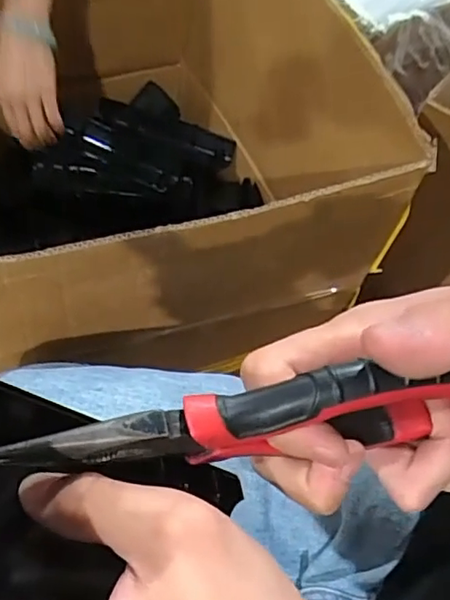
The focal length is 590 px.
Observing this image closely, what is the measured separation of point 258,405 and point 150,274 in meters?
0.327

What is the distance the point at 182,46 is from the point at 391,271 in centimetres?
51.3

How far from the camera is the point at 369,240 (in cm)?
60.9

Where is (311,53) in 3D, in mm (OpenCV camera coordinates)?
(91, -267, 721)

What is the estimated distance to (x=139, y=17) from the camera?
0.940m

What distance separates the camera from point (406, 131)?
1.909 ft

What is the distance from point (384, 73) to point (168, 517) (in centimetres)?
56.8

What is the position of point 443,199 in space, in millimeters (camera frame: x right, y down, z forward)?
(232, -101, 689)

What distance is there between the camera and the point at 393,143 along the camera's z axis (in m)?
0.604

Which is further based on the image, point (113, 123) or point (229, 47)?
point (113, 123)

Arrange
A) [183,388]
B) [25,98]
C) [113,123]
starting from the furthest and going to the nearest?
[113,123]
[25,98]
[183,388]

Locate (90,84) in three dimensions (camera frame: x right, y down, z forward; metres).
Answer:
(-0.222, -0.340, 0.994)

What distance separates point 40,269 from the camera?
0.442 m

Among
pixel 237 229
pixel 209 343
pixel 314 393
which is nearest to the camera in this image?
pixel 314 393

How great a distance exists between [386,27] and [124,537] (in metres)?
0.729

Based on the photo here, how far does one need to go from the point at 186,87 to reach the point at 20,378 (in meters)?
0.736

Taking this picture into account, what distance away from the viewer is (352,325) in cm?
21.1

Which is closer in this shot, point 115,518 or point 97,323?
point 115,518

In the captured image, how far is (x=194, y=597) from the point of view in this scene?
0.468 ft

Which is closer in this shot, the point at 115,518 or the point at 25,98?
the point at 115,518

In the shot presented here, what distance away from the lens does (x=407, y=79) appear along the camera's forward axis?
30.69 inches

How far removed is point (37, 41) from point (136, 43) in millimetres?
310

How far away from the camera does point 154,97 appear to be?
1037 millimetres
